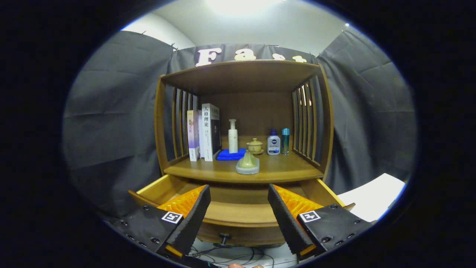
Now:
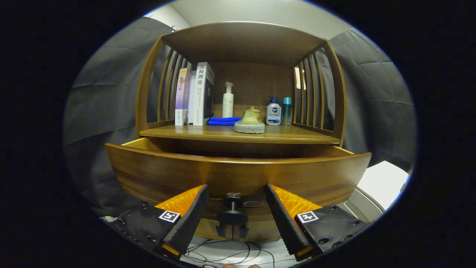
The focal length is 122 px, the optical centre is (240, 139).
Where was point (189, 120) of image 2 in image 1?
[201, 155]
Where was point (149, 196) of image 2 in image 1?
hidden
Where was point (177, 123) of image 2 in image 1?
[192, 159]
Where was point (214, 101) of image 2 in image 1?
[221, 134]
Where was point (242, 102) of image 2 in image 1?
[246, 132]
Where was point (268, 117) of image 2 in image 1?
[269, 149]
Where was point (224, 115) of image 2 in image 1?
[230, 149]
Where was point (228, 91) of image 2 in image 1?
[232, 127]
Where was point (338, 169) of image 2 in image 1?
hidden
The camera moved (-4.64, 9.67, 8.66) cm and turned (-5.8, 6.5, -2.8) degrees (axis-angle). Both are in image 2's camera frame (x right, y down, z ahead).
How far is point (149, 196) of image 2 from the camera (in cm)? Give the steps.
Match in image 1: hidden, so can't triangulate
Depth ≈ 14.7 cm
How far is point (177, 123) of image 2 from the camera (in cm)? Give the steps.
Match in image 1: (192, 159)
Lens distortion: too large to triangulate
Depth ≈ 37.1 cm
